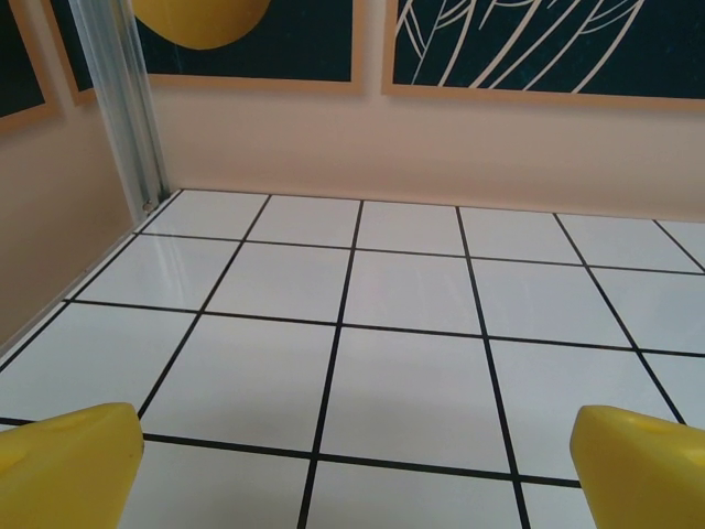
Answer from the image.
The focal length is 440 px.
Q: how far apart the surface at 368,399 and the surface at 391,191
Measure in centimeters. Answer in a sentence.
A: The estimated distance from the surface at 391,191 to the surface at 368,399 is 29.6 centimeters.
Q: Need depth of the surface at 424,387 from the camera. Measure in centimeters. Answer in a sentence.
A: From the lens, the surface at 424,387 is about 25.8 centimeters away.
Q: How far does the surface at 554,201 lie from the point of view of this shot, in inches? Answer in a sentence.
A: The camera sees the surface at 554,201 at a depth of 18.8 inches.
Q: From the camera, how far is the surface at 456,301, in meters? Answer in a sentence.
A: From the viewpoint of this photo, the surface at 456,301 is 0.327 meters away.
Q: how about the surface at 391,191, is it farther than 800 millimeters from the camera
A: no
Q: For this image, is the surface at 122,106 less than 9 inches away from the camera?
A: no
